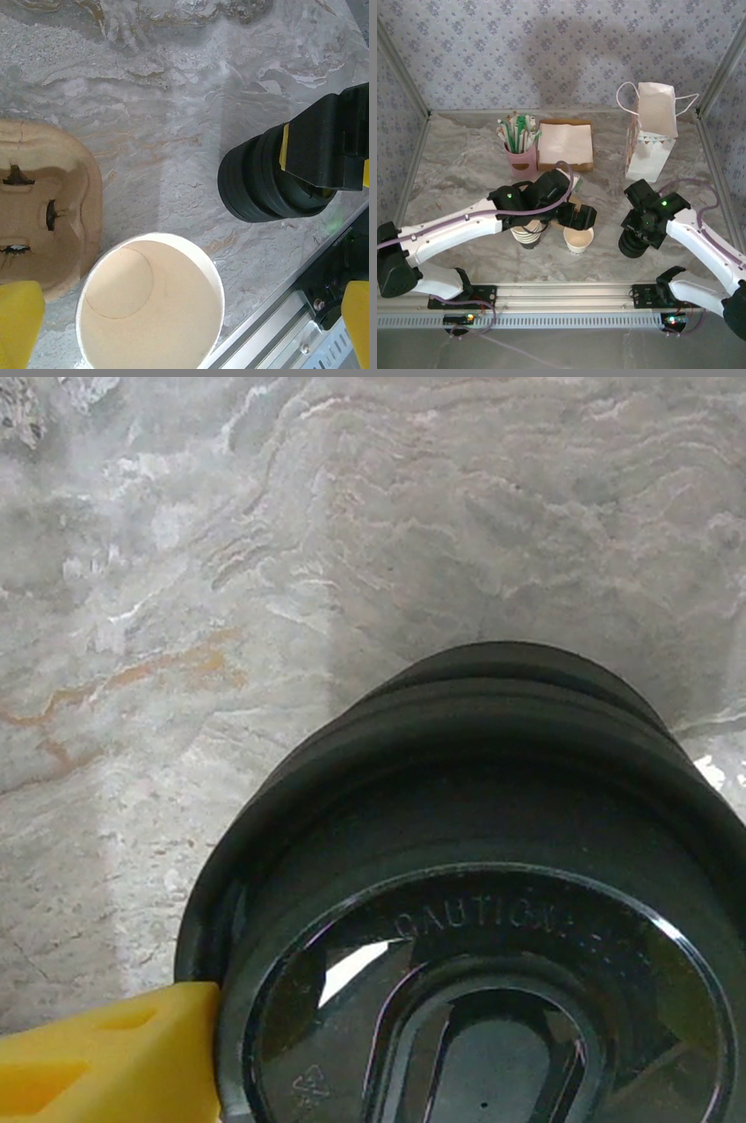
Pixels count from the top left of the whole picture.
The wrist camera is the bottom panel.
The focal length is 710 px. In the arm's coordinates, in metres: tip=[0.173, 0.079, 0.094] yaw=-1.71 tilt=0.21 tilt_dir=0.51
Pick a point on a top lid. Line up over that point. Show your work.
Top lid: at (479, 1000)
Going straight down, the gripper lands at: (488, 1014)
Gap right in the image: about 0.001 m
Gap up in the image: about 0.008 m
Image right, in the arm's axes = (cos(yaw), sin(yaw)) = (cos(-1.71), sin(-1.71)) = (-0.139, -0.990)
Image up, in the arm's axes = (-sin(yaw), cos(yaw)) = (0.990, -0.139)
Move = gap right * image right + gap up * image up = 0.001 * (-0.139, -0.990) + 0.008 * (0.990, -0.139) = (0.008, -0.002) m
Target = tip + move = (0.173, 0.079) + (0.008, -0.002) = (0.181, 0.077) m
Distance to move = sqrt(0.008^2 + (-0.002)^2) = 0.008 m
Already lined up (within 0.02 m)? 0.008 < 0.02, so yes
